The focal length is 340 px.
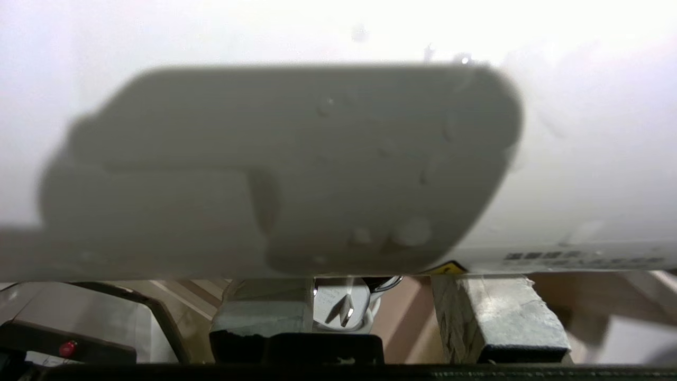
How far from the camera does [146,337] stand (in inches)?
27.63

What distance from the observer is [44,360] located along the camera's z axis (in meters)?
0.627

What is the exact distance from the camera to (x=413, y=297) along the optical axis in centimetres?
86.6

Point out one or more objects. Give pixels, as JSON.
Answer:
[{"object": "white hair dryer", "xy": [296, 158]}]

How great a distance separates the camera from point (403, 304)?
2.820 ft

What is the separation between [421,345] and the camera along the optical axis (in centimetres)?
74.1

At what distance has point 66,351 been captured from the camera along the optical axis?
2.169 ft

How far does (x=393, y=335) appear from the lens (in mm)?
834

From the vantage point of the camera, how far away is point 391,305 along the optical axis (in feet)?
2.796
